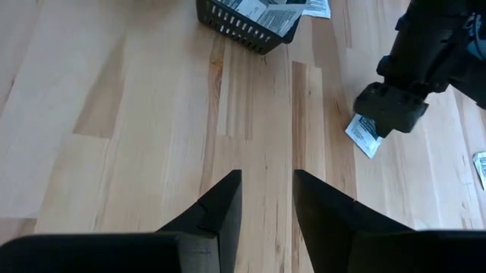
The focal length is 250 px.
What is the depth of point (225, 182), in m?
0.090
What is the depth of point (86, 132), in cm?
21.5
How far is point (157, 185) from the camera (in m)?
0.223
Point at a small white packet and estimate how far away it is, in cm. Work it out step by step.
Location: (361, 128)
Endpoints: (352, 119), (378, 146)
Span in the image = sqrt((378 - 352)^2 + (146 - 119)^2) = 37 px
True span ≈ 5.0 cm
Depth = focal length * true span / span in the image = 250 * 5.0 / 37 = 33.8 cm
